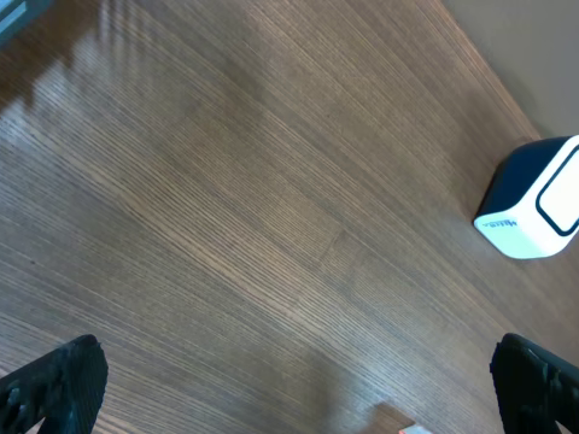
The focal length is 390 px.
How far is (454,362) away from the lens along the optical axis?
1.360ft

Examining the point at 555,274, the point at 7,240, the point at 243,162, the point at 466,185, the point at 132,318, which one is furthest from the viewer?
the point at 555,274

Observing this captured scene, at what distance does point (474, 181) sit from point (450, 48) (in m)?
0.151

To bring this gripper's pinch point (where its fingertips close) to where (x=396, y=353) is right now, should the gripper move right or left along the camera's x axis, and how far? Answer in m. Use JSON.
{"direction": "right", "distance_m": 0.103}

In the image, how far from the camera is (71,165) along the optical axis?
27.1 centimetres

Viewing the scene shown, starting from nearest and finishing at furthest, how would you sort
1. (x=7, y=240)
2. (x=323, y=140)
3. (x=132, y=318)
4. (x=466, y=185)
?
(x=7, y=240) → (x=132, y=318) → (x=323, y=140) → (x=466, y=185)

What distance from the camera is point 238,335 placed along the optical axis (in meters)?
0.315

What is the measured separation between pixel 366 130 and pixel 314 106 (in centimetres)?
5.9

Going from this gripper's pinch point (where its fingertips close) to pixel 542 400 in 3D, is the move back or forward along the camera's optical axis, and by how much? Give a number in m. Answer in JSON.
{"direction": "back", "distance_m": 0.020}

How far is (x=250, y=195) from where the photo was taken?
0.324 meters

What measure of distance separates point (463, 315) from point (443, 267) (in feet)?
0.204

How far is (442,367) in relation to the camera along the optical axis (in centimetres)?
40.7

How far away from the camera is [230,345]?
31.2cm

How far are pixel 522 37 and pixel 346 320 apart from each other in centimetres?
36.1

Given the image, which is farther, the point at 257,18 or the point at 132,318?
the point at 257,18

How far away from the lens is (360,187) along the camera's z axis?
371 mm

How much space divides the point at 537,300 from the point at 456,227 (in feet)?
0.553

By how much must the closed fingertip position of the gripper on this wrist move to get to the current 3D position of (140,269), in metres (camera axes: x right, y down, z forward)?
(-0.110, 0.004, 0.191)

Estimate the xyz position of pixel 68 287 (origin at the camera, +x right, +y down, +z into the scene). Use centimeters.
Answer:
(-14.9, 4.8, 26.7)

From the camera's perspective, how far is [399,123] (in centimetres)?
39.5

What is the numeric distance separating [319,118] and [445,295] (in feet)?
0.757

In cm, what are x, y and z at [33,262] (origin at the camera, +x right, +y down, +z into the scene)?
(-16.7, 3.0, 25.9)

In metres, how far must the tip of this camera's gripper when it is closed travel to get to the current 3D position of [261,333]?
0.238

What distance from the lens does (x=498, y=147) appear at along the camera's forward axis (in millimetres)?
458

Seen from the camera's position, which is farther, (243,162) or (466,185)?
(466,185)

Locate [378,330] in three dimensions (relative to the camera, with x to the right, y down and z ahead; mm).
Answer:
(85, 110, 373)
